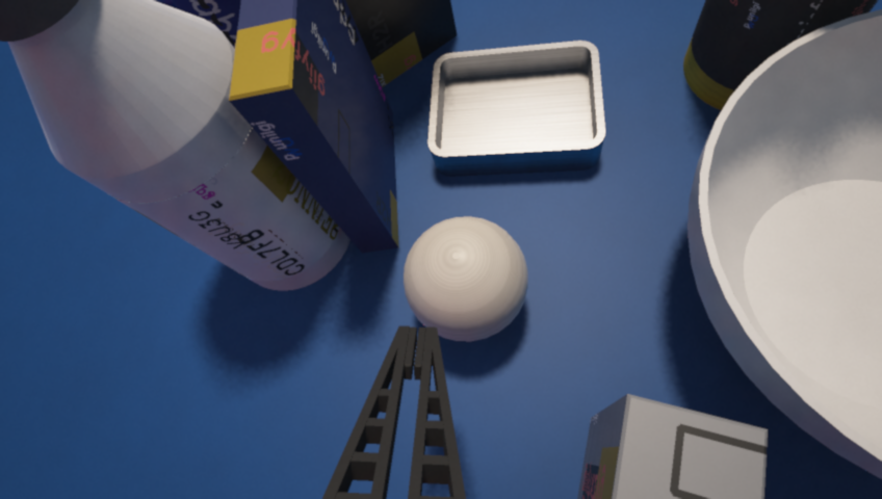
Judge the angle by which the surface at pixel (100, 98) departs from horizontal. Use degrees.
58
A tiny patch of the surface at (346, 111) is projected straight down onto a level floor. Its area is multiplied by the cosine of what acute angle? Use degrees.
90
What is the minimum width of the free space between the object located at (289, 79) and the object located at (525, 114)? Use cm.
2.2
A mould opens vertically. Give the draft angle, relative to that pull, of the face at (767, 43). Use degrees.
0
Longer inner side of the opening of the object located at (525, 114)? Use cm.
7.7
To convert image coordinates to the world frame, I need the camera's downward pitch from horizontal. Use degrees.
65
